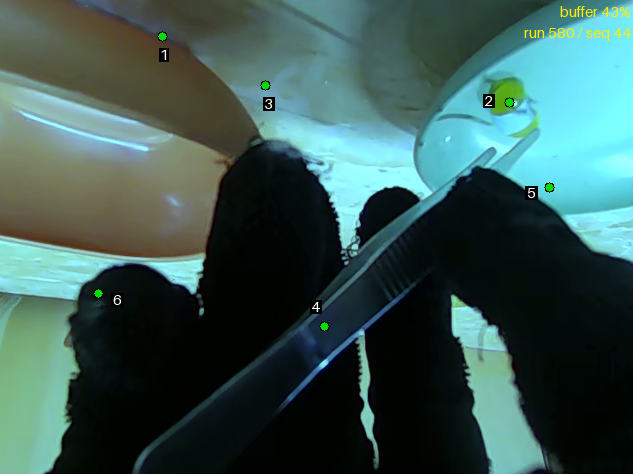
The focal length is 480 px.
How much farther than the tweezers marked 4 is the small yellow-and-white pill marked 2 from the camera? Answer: 4 centimeters.
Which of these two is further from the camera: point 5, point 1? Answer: Point 5.
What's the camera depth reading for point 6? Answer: 8 centimeters.
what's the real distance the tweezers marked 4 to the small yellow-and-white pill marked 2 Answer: 8 centimeters.
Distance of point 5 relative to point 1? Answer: 13 centimeters.
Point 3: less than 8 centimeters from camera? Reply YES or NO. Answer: NO.
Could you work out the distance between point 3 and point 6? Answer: 8 centimeters.
